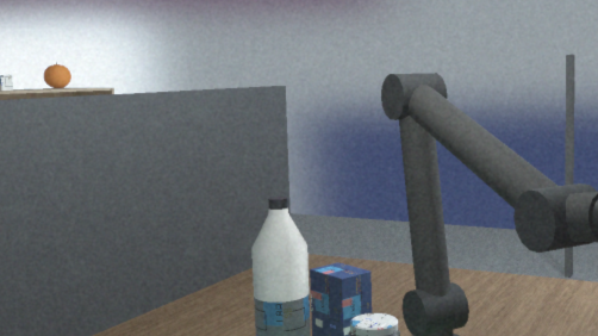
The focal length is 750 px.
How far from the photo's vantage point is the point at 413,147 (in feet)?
4.192

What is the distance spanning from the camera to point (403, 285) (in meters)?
1.774

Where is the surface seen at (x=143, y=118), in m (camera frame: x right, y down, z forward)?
(-0.328, -0.105, 1.642)

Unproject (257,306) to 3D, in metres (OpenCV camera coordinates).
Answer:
(-0.064, 0.218, 1.198)

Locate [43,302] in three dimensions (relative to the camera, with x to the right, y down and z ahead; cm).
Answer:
(-46.6, 24.6, 144.0)

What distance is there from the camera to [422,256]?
1.275m

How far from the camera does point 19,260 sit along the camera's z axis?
1.392m

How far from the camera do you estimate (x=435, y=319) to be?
1.253 m

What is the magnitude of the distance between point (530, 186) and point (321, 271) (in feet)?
1.645

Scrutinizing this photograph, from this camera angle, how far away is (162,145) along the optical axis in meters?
1.695

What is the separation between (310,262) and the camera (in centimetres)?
202.9

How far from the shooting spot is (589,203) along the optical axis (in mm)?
880

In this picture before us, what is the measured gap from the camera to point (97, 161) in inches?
60.48
